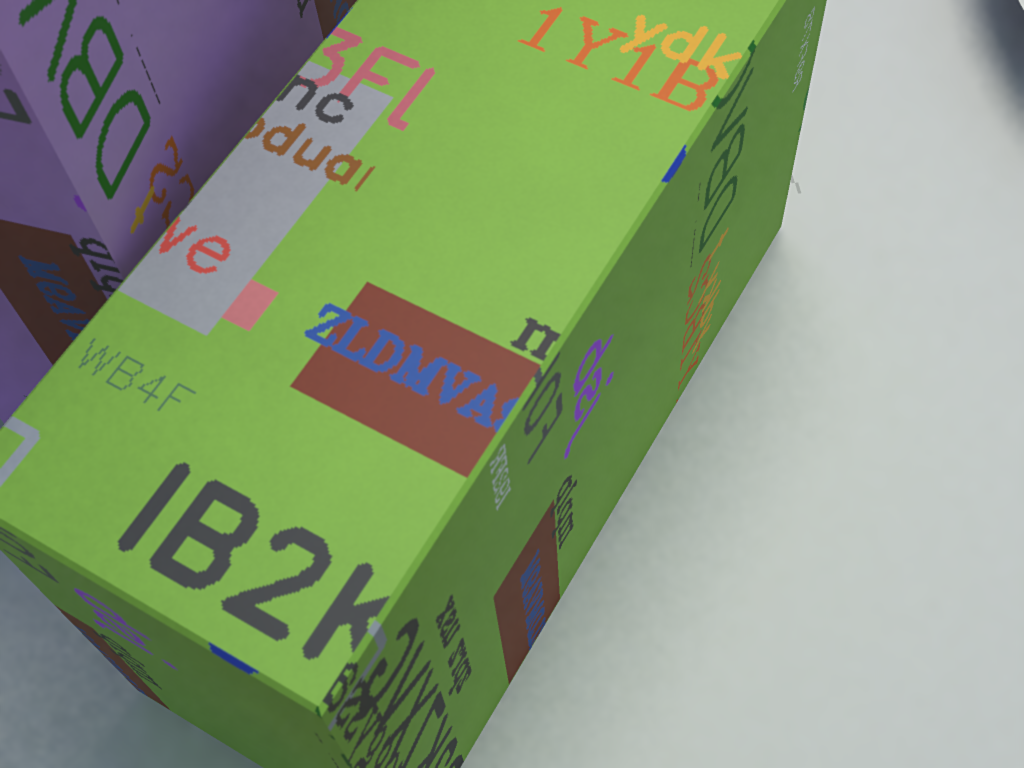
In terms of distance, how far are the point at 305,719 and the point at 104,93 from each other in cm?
8.8

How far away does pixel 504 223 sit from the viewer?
20.4 cm

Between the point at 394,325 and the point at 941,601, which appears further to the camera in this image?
the point at 941,601

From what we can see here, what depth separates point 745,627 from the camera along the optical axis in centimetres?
26.8

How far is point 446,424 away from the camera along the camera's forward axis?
0.188m

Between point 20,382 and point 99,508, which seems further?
point 20,382

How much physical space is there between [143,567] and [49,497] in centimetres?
1.7

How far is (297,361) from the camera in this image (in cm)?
19.4

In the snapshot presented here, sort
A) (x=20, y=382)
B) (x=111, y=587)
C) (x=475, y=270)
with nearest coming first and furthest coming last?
(x=111, y=587)
(x=475, y=270)
(x=20, y=382)

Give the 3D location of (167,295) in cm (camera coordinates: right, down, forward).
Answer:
(-4.9, -1.3, 20.1)

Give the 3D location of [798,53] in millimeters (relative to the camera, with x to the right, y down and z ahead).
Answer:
(51, -59, 248)

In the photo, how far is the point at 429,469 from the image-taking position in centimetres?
18.5

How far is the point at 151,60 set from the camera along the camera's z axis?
201mm

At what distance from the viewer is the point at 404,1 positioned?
226 millimetres

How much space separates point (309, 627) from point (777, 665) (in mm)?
119

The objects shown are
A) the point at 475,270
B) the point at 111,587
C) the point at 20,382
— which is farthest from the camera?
the point at 20,382

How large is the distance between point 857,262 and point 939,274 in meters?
0.018

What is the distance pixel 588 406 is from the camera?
0.733 ft

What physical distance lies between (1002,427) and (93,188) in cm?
18.6

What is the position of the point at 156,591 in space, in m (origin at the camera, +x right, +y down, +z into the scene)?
(-0.045, 0.027, 0.179)

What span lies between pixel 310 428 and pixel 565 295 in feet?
0.132

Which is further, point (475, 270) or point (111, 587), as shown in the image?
point (475, 270)

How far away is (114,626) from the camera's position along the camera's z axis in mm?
207
